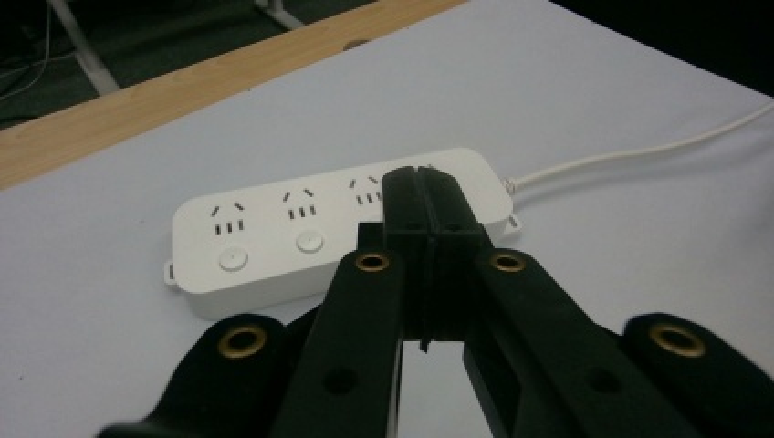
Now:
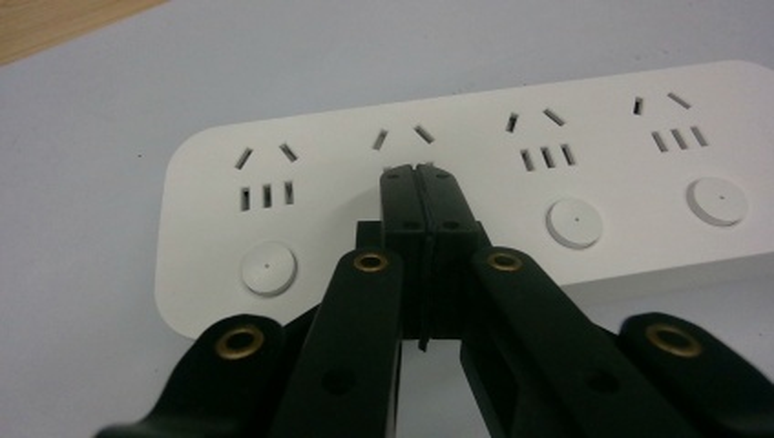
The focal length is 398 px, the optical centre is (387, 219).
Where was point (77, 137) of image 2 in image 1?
[95, 215]
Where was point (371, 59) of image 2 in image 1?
[283, 156]
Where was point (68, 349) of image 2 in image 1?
[107, 331]
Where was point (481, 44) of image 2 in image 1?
[347, 144]
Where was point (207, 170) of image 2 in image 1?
[194, 219]
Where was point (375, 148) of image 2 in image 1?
[284, 201]
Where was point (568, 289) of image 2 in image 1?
hidden
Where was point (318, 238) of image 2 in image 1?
[257, 245]
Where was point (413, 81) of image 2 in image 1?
[308, 167]
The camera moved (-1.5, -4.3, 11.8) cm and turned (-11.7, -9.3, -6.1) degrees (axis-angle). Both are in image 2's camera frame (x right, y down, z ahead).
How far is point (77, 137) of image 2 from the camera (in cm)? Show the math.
In image 1: (95, 215)
Lens distortion: small
With the camera's turn undone = (95, 215) rotated by (11.7, 9.3, 6.1) degrees = (184, 111)
Disparity in x = 184 − 77 = 107 px
Pixels from centre = 184 − 387 = -203 px
Depth = (focal length × move right − pixels from centre × move ahead) ÷ disparity = (398 × (-1.5) − (-203) × 11.8) ÷ 107 = (-597 − (-2395.4)) ÷ 107 = 1798.4 ÷ 107 = 16.8 cm
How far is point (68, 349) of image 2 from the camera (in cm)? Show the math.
In image 1: (107, 331)
Lens distortion: small
With the camera's turn undone = (107, 331) rotated by (11.7, 9.3, 6.1) degrees = (195, 217)
Disparity in y = 217 − 349 = -132 px
Pixels from centre = 217 − 219 = -2 px
Depth = (focal length × move down − pixels from centre × move ahead) ÷ disparity = (398 × (-4.3) − (-2) × 11.8) ÷ (-132) = (-1711.4 − (-23.6)) ÷ (-132) = -1687.8 ÷ (-132) = 12.8 cm
